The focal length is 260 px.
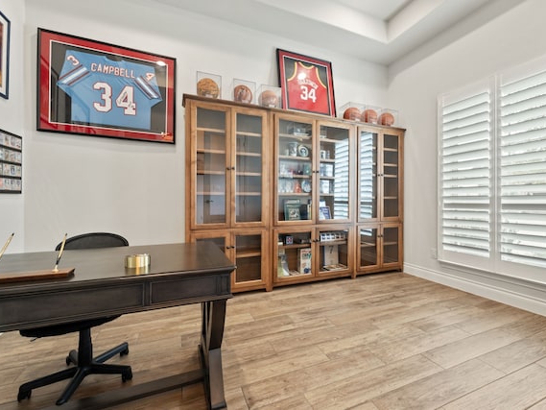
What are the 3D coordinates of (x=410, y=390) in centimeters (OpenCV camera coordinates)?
(74, 99, 138)

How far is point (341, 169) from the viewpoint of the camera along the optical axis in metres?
3.35

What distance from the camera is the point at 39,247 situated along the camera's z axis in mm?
2503

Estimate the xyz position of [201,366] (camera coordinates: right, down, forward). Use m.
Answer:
(-0.43, 0.98, 1.61)

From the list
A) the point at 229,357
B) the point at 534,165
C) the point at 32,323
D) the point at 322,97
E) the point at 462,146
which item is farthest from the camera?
the point at 322,97

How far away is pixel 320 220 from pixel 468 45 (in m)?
2.57

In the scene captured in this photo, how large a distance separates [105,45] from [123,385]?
2965mm

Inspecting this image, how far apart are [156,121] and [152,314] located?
1927 mm

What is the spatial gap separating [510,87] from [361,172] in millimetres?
1631

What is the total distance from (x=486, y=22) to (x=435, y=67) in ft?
1.99

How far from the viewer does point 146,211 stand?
9.23 feet

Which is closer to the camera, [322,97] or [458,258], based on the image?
[458,258]

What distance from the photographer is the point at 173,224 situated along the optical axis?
2.91 metres

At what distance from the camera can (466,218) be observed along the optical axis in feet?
9.22

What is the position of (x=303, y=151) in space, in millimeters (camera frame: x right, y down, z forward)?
(381, -655, 3182)

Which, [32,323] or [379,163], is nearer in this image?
[32,323]

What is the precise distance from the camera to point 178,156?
9.63 ft

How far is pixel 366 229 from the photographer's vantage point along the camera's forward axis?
3464 mm

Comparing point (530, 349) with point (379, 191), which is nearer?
point (530, 349)

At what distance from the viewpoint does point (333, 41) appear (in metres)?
3.44

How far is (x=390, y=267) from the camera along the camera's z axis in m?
3.60

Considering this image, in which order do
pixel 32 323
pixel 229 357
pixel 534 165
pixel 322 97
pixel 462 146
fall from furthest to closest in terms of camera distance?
1. pixel 322 97
2. pixel 462 146
3. pixel 534 165
4. pixel 229 357
5. pixel 32 323

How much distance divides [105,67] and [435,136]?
12.4 feet
